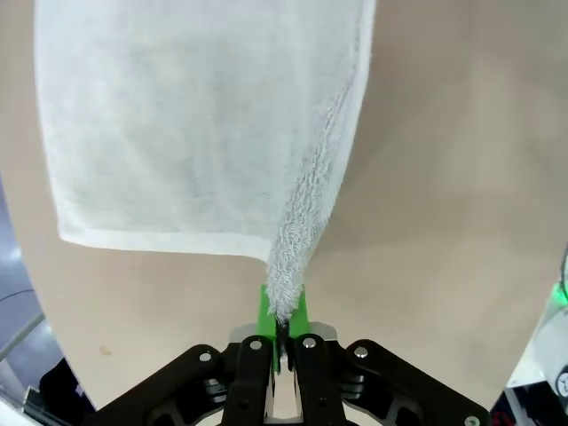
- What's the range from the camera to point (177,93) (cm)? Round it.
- I'd estimate 22cm.
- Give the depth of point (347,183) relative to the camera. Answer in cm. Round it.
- Point (347,183) sits about 23cm away.
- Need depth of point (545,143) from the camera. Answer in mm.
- 187mm from the camera.
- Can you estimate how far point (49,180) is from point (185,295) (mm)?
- About 181mm.
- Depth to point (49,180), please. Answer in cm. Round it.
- Close to 26cm.
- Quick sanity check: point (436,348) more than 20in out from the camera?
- No.
